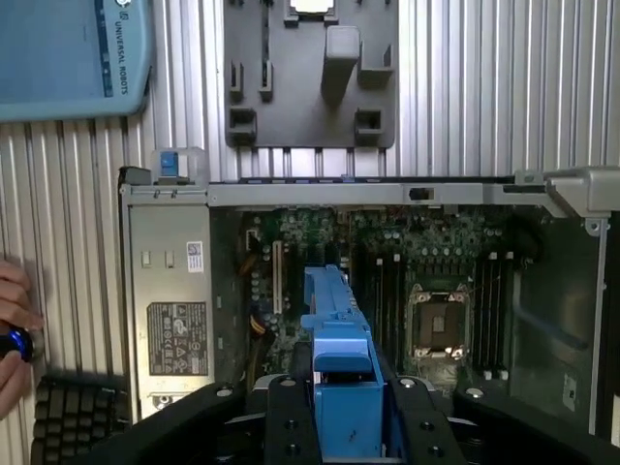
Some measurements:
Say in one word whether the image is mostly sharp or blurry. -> Sharp
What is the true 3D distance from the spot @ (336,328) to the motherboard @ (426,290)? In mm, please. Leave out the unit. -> 355
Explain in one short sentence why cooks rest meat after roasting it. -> Resting helps the meat keep its juices when it is cut.
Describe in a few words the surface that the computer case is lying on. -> A ridged, silvery metal surface
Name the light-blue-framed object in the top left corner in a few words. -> A Universal Robots teach pendant
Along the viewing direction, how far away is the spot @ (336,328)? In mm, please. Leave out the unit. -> 140
